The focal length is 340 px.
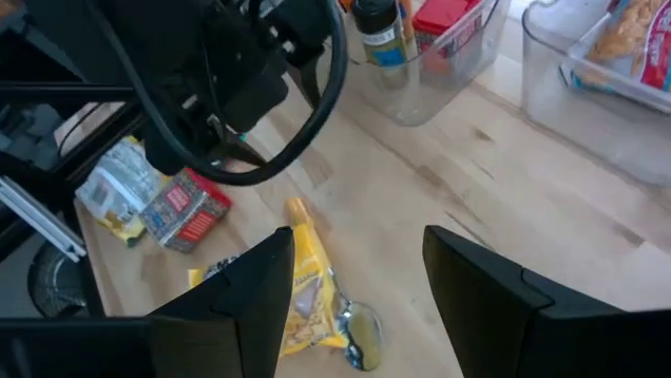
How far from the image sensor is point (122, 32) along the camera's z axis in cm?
15.3

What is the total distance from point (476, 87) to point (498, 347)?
35.0cm

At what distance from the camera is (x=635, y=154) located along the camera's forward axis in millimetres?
275

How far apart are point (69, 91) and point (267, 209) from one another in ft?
0.983

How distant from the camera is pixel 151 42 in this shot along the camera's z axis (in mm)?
160

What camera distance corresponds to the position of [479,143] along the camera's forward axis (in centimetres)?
34.3

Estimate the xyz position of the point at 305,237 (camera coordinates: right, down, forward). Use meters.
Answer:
(-0.029, 0.046, 0.332)

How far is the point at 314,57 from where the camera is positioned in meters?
0.272

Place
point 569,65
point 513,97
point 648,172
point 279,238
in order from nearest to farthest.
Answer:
point 279,238 < point 569,65 < point 648,172 < point 513,97

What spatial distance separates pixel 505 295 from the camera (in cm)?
7.0

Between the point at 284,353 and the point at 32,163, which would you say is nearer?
the point at 284,353

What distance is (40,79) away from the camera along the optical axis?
51.84 inches

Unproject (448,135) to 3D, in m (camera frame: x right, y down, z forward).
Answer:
(0.118, -0.055, 0.357)

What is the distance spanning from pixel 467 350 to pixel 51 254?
118.5 centimetres

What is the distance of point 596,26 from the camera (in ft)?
1.129

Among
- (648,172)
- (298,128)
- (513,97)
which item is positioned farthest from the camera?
(298,128)

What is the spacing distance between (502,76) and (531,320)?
1.195 ft

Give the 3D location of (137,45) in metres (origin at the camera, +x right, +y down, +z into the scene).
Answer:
(-0.093, -0.067, 0.159)

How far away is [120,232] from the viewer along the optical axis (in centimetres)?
42.3

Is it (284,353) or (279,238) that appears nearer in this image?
(279,238)

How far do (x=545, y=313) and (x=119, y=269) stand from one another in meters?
0.484

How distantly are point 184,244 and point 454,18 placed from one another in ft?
1.181
